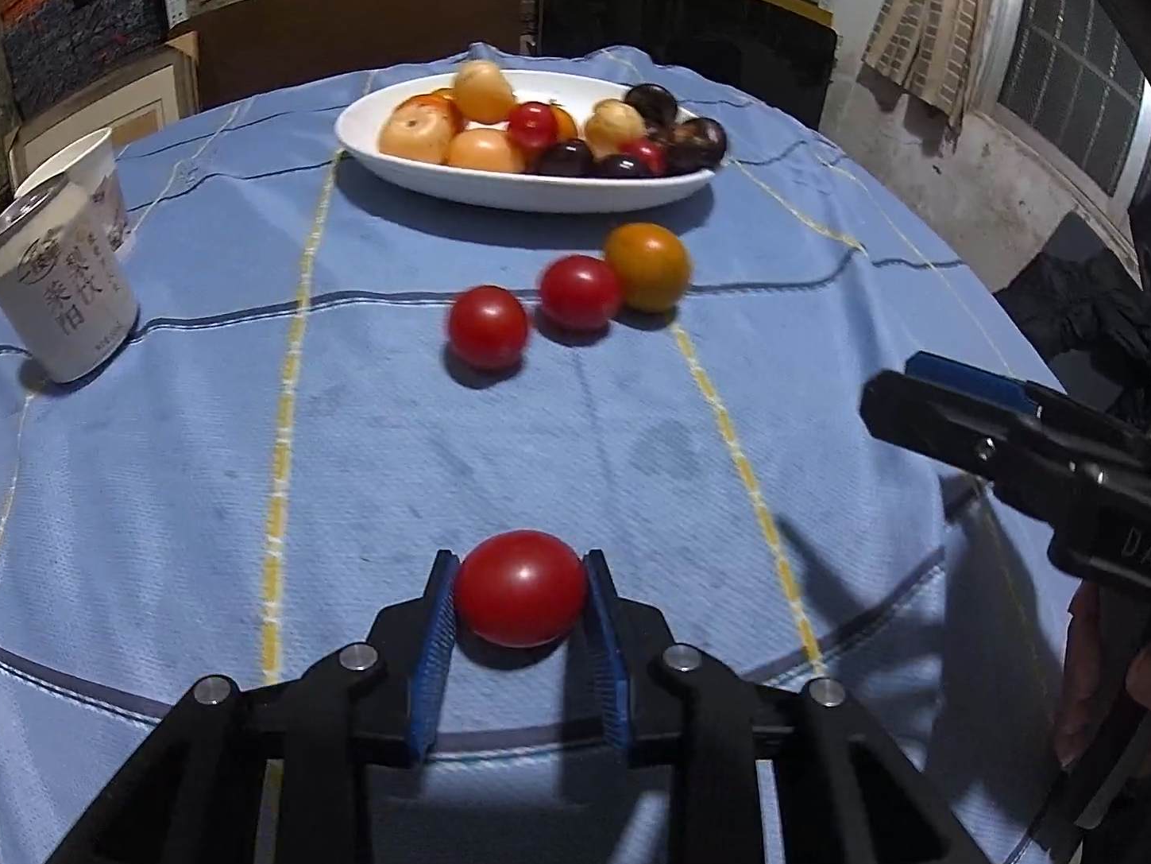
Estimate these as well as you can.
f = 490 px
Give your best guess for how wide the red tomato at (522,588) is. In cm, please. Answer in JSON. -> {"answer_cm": 3.0}
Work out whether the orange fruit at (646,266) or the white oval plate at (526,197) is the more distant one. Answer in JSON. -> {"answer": "white oval plate"}
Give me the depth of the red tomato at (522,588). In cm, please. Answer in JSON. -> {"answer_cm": 10.1}
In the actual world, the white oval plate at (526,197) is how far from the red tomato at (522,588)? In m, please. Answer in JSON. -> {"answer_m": 0.181}
